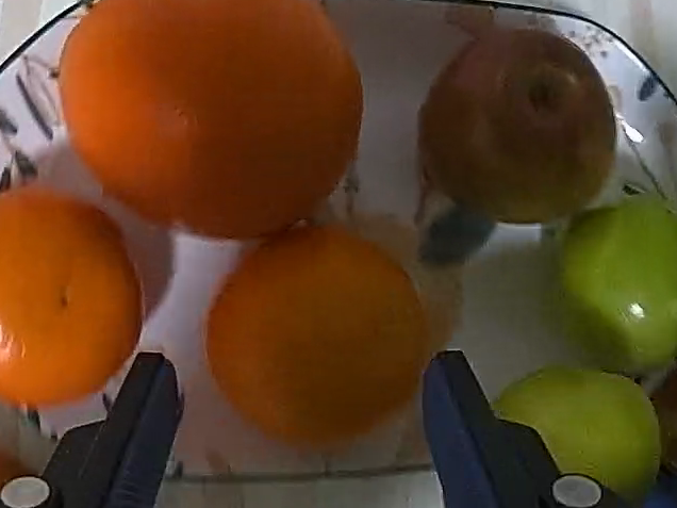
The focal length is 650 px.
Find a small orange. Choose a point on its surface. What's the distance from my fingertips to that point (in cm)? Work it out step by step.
Where the fingertips would meet: pixel (296, 365), depth ≈ 13.1 cm
Small orange: pixel (314, 330), depth ≈ 16.6 cm
Forward = object depth - fingertip depth = 16.6 - 13.1 = 3.5 cm
Right of the fingertips ≈ 0.5 cm
Down from the fingertips ≈ 0.0 cm
Distance = sqrt(forward^2 + right^2 + down^2) = sqrt(3.5^2 + 0.5^2 + 0.0^2) = 3.5 cm
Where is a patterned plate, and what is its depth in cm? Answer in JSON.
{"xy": [492, 301], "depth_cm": 22.3}
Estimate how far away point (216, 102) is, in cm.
15.0
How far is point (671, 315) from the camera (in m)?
0.18
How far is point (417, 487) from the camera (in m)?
0.22
